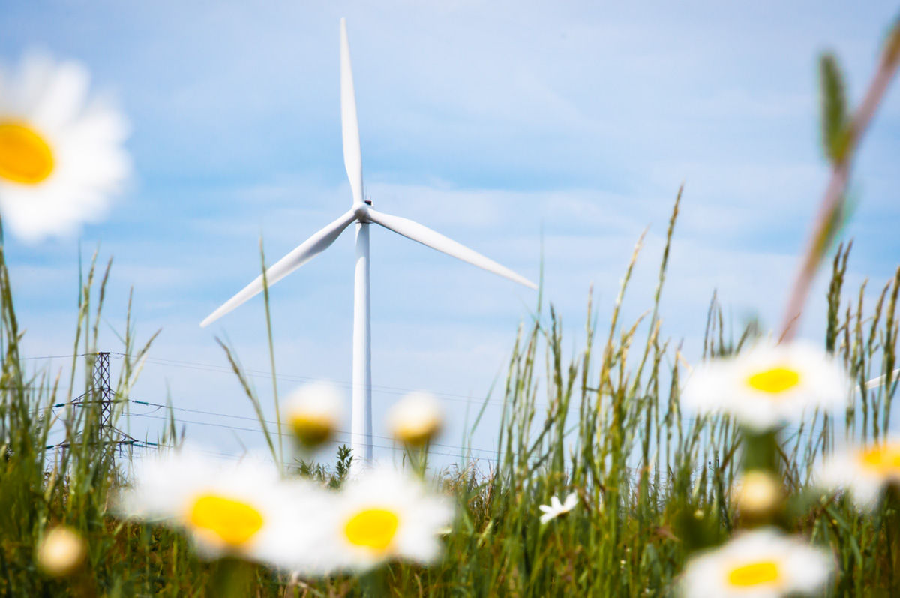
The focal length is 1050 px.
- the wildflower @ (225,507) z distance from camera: 0.28 m
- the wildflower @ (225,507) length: 0.05 m
